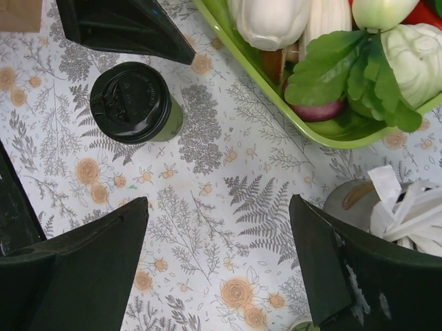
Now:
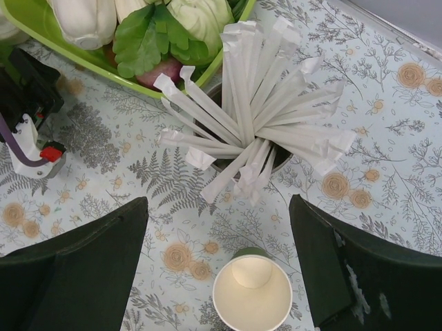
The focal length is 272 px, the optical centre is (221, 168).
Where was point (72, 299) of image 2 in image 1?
on the gripper
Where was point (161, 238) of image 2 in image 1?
[228, 266]
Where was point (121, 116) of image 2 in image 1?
[239, 119]
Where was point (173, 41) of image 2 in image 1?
[379, 94]
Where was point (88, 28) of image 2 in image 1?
[278, 31]
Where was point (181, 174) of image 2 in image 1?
[278, 212]
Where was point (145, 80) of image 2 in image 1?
[298, 105]
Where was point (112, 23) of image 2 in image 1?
[301, 30]
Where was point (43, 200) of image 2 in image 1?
[122, 170]
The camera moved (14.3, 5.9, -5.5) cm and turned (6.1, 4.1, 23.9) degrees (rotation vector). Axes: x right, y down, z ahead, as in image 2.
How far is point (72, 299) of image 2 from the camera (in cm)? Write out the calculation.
Match in image 1: it moves with the camera, so can't triangulate
Depth by eye: about 7.5 cm
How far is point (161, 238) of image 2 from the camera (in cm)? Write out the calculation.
Match in image 1: (228, 266)
Lens distortion: small
Without the rotation = (228, 266) rotated by (-6.1, -4.1, -23.9) degrees = (256, 291)
Disparity in x = 256 - 161 = 95 px
Pixels from centre = 256 - 221 = 35 px
Depth = (focal length * move right - pixels from centre * move ahead) / disparity = (272 * 14.3 - 35 * (-5.5)) / 95 = (3889.6 - (-192.5)) / 95 = 4082.1 / 95 = 43.0 cm
